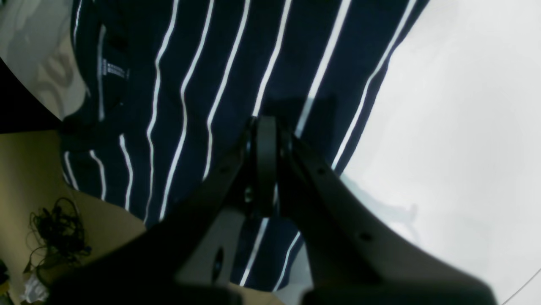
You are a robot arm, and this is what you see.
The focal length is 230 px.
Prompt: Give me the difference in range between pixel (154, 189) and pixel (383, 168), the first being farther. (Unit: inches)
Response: By about 1.5 in.

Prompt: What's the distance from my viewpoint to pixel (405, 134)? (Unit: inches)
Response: About 6.1 in.

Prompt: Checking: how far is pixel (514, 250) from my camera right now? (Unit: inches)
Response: 5.9 in.

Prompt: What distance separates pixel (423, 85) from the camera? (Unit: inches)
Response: 5.7 in.

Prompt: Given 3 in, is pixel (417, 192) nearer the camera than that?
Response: no

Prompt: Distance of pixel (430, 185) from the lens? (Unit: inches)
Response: It's about 6.2 in away.

